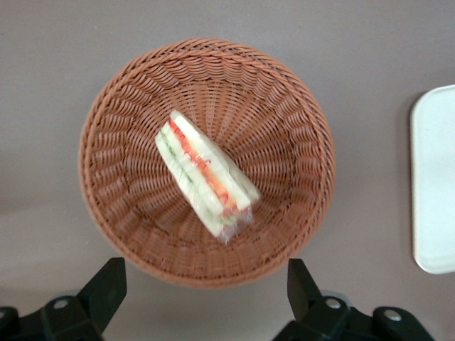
The straight-line distance between the gripper tips and the sandwich at (207, 172) is 11.9 cm.
